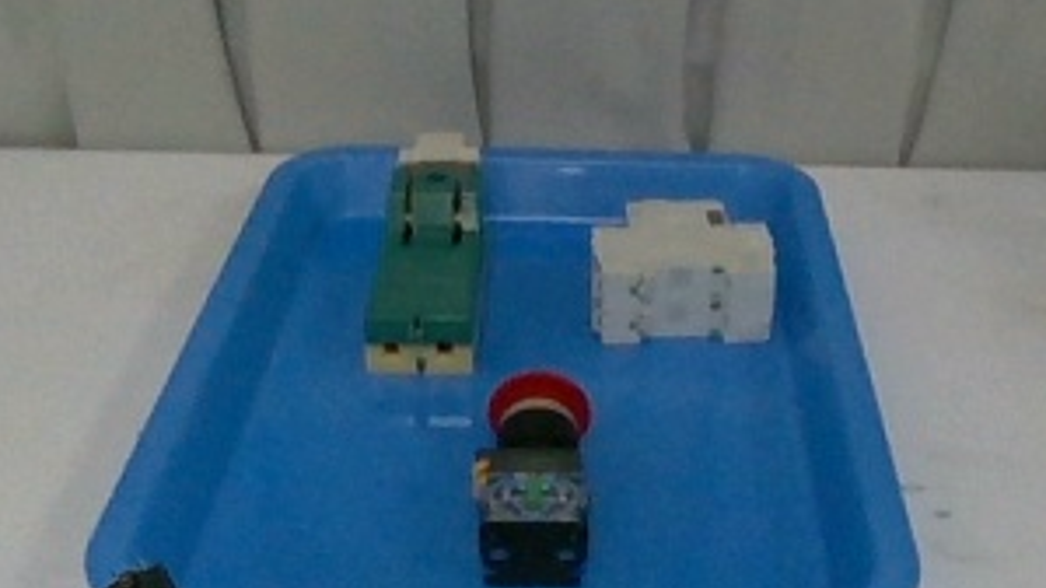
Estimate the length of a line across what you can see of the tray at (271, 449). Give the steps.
Real span ≈ 26.1 cm
Opposite edges: (164, 386), (878, 412)
Span in pixels = √((878 − 164)² + (412 − 386)²) = 714 px
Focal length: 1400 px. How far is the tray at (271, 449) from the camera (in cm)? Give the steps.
Depth = focal length × real span / span in pixels = 1400 × 26.1 / 714 = 51.2 cm
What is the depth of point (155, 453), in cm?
47.7
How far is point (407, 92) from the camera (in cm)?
72.1
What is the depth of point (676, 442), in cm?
54.1
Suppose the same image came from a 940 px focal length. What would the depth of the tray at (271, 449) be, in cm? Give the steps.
Depth = focal length × real span / span in pixels = 940 × 26.1 / 714 = 34.4 cm
